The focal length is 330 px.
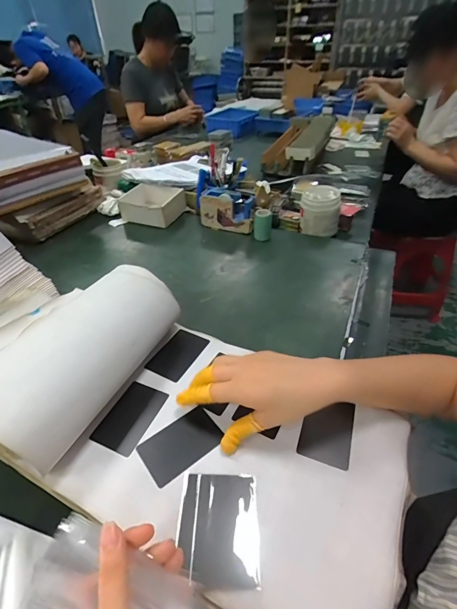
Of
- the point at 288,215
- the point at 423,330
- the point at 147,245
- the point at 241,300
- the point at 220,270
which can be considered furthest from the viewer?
the point at 423,330

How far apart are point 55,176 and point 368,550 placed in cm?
90.0

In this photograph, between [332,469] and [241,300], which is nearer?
[332,469]

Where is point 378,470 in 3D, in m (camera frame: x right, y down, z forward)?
(0.156, 0.172, 0.343)

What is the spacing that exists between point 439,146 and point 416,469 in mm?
1123

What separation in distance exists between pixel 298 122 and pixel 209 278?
0.995 meters

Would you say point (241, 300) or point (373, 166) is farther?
point (373, 166)

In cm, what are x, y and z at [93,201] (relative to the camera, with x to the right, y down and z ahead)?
(-37.0, -28.2, 90.6)

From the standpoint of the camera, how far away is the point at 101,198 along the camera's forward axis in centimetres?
92.0

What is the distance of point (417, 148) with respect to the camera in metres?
1.166

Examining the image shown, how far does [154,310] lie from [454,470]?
4.024ft

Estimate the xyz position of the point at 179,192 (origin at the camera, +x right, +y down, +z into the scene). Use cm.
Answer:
(-13.0, -29.9, 88.5)

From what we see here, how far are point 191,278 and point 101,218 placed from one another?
37.4 centimetres

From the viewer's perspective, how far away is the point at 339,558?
287 millimetres

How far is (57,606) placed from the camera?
0.678ft

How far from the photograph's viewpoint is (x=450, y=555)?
0.926 ft

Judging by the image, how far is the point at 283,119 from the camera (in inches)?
55.09

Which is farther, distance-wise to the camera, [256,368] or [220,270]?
[220,270]

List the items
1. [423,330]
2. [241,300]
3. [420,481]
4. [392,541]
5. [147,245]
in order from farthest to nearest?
1. [423,330]
2. [420,481]
3. [147,245]
4. [241,300]
5. [392,541]

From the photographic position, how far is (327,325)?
57.6cm

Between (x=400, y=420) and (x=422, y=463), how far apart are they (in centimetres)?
98.3

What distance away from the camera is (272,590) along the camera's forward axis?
0.268m

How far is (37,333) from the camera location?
377mm
